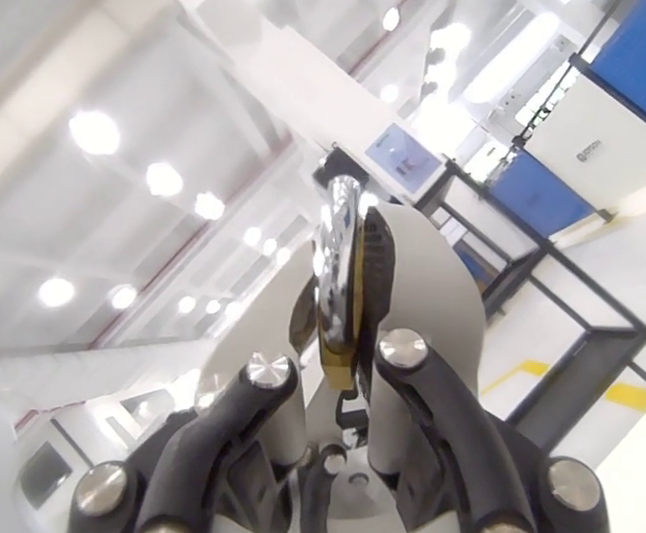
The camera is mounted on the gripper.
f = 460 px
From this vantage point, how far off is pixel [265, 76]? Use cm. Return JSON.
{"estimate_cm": 357.0}
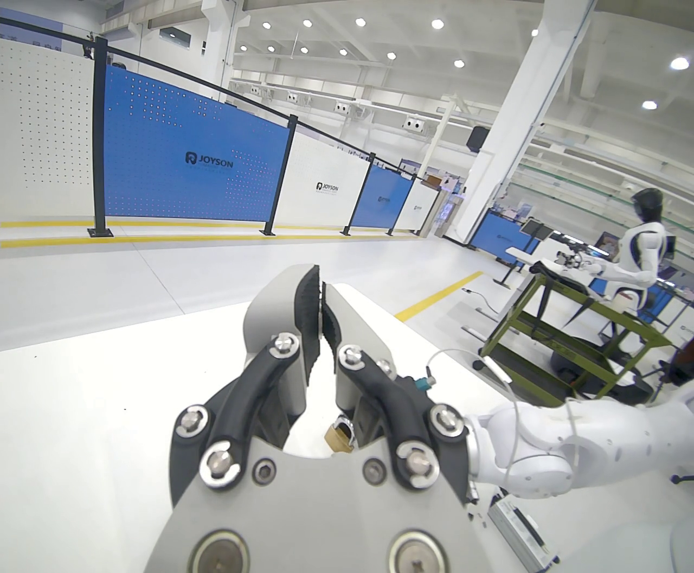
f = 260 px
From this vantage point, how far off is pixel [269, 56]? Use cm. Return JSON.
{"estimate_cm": 621.4}
